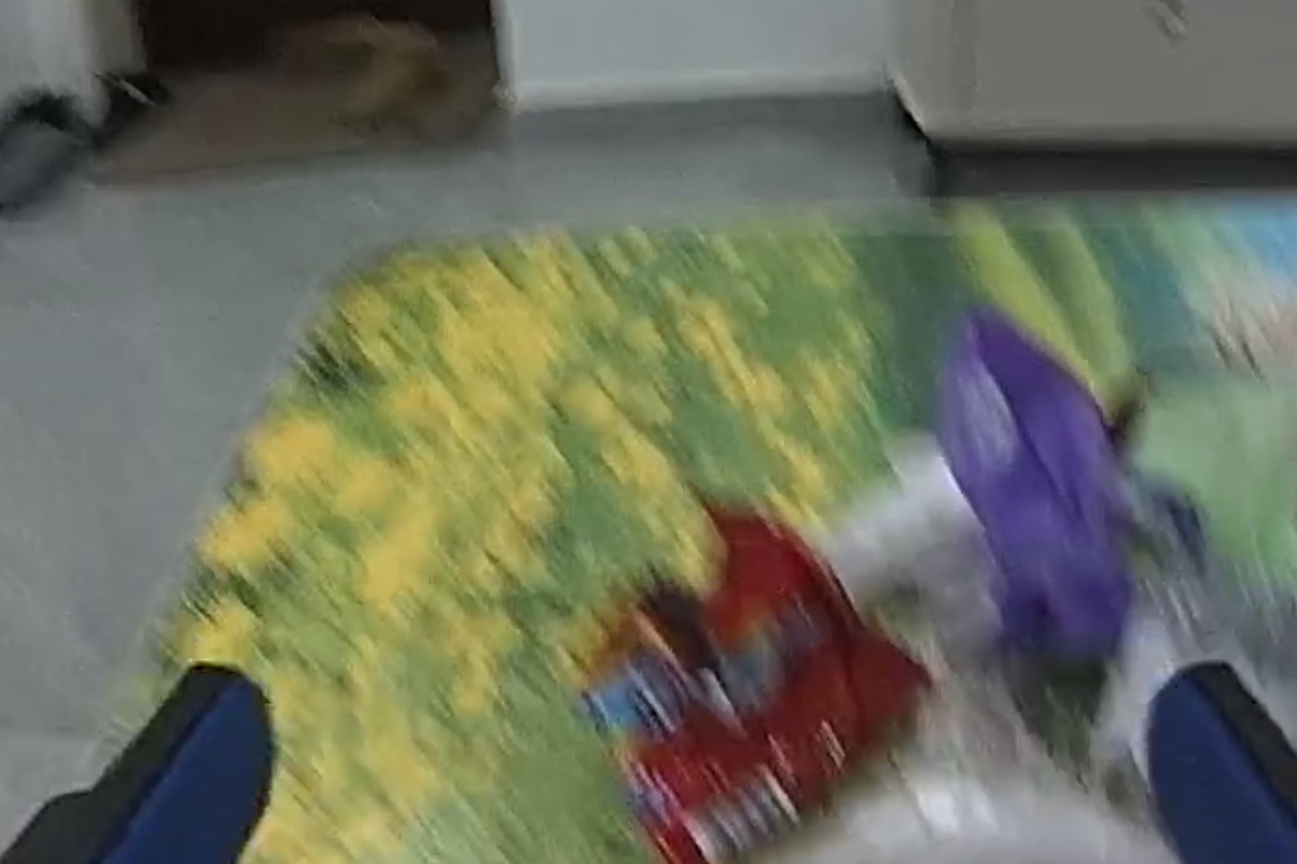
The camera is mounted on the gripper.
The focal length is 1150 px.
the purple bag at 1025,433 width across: 4cm
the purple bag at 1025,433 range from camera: 26cm
